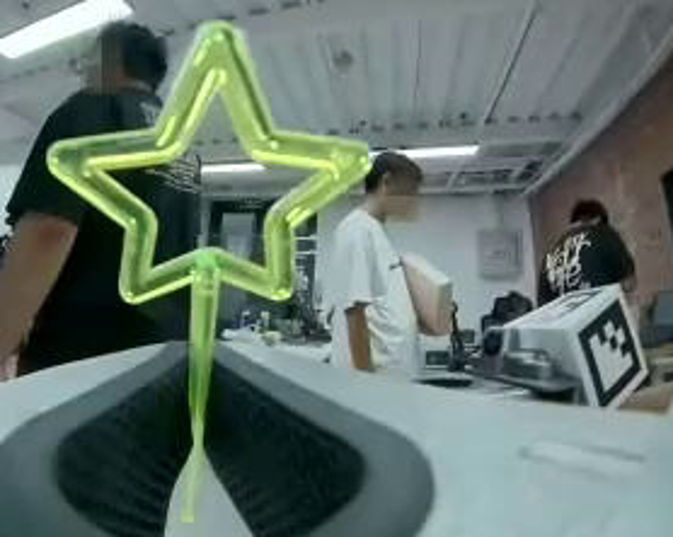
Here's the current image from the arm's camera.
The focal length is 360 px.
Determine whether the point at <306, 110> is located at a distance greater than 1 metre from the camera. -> Yes
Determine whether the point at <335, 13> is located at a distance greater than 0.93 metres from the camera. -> Yes
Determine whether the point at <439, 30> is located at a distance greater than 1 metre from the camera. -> Yes
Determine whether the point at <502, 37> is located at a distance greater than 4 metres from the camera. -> No
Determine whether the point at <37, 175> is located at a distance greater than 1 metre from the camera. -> No
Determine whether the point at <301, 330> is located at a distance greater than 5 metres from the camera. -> No
